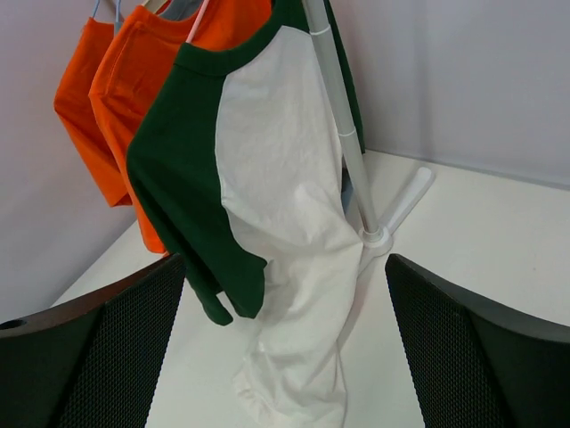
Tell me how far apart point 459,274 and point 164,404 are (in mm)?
514

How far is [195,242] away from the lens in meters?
0.402

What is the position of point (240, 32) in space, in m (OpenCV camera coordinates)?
(-0.075, -0.285, 0.537)

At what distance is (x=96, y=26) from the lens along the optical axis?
0.556m

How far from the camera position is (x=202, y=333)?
24.26 inches

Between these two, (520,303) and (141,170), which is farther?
(520,303)

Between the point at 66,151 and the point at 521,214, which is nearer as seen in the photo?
the point at 521,214

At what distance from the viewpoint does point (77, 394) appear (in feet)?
0.249

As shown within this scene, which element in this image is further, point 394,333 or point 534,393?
point 394,333

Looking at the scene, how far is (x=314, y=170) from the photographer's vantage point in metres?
0.535

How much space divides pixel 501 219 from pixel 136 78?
1.928 ft

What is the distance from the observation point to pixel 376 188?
0.711 metres

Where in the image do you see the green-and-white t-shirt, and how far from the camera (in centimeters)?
(276,178), 47.5 centimeters

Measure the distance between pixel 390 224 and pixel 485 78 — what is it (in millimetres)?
277

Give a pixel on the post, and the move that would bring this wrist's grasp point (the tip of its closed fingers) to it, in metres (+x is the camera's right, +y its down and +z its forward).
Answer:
(342,116), offset (0.066, -0.138, 0.274)

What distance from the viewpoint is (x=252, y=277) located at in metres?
0.475

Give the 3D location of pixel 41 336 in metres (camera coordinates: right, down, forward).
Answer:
(-0.047, 0.023, 0.065)

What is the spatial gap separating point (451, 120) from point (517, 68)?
13.9 cm

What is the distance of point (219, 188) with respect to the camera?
1.313 feet
